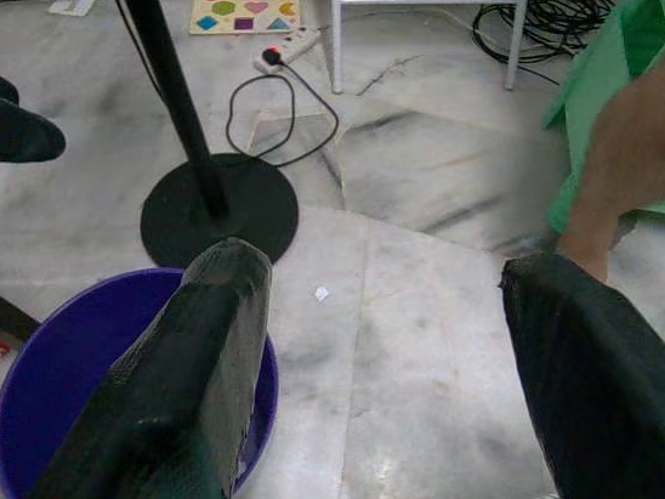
Does the camera see point (208, 142) at a greater distance than point (35, 351)?
Yes.

Does the camera see point (324, 398) at a greater distance than point (18, 489)?
Yes.

Does the camera see point (37, 149) at a greater distance than point (159, 142)?
No.

What distance separates point (592, 61) from the camera? I need it in centimeters. Just the number.
87.1

What is the Euclidean distance between point (35, 351) and point (592, 61)? I need it in centimeters. Just the number.
95.8

